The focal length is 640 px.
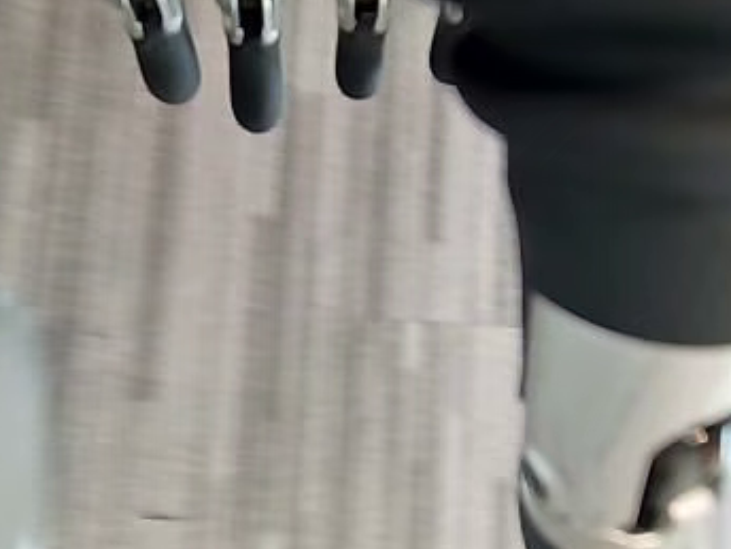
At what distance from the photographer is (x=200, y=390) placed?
0.632 meters

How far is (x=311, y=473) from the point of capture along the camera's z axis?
695 millimetres

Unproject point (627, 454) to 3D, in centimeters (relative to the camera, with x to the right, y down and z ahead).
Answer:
(3.1, 2.1, 8.0)

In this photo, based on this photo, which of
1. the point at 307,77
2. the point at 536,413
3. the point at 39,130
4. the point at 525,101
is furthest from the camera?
the point at 307,77

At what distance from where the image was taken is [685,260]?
6.5 cm

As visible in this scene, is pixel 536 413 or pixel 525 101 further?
pixel 536 413

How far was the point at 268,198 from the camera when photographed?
0.678m

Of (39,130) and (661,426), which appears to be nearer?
(661,426)

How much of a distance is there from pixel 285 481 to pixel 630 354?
2.133ft

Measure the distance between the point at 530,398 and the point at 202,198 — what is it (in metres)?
0.588

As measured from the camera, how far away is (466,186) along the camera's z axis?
822 millimetres

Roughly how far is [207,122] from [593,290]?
0.624 meters

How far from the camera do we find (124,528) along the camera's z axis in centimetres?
59.0

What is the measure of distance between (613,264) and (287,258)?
63.0 centimetres

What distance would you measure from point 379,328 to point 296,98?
0.277m

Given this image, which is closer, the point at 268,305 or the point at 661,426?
the point at 661,426

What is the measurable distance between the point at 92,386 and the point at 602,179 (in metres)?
0.592

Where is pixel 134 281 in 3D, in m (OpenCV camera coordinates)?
(-0.220, 0.006, 0.600)

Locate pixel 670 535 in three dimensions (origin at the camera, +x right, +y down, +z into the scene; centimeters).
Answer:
(3.8, 3.2, 8.6)

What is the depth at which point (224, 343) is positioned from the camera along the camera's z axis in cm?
64.6

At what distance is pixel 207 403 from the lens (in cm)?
63.6

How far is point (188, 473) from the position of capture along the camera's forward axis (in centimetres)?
62.3

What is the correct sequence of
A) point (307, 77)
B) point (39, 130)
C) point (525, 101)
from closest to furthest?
point (525, 101)
point (39, 130)
point (307, 77)
